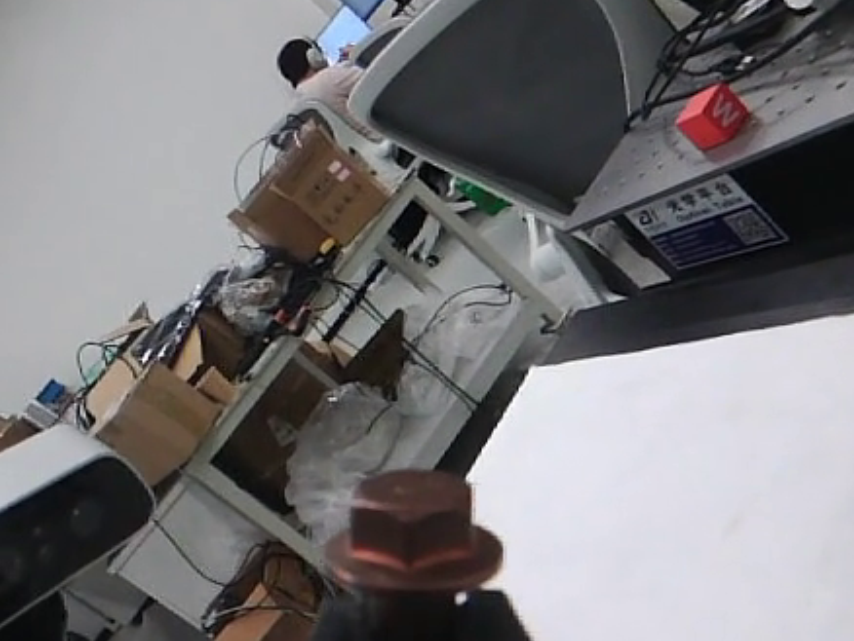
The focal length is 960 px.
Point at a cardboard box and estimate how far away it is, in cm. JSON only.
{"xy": [322, 193], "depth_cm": 249.5}
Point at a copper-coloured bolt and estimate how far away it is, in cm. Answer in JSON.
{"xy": [412, 538], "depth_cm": 10.2}
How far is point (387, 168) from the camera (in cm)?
277.0
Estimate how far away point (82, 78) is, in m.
4.031
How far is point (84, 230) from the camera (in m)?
3.982
